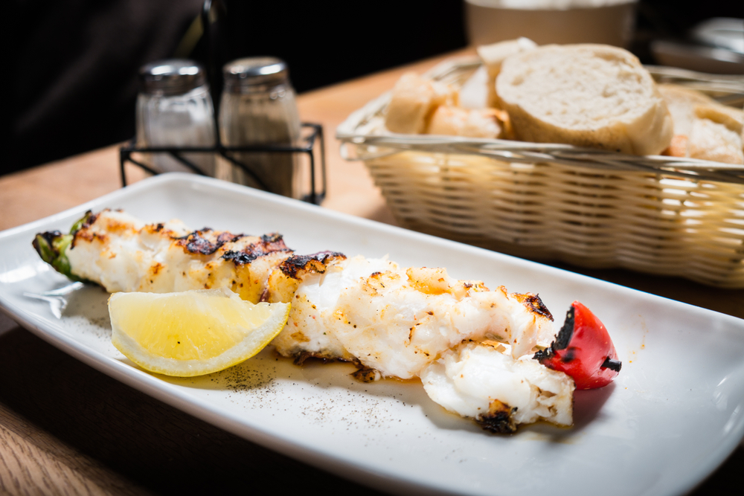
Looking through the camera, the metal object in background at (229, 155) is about 38.9 cm away.
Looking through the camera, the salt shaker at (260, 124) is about 38.5 cm away.
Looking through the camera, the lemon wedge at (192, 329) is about 25.5 cm away.
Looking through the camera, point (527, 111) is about 33.6 cm away.
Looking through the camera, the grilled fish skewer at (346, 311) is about 25.4 cm away.
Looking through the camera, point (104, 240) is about 29.6 cm away.
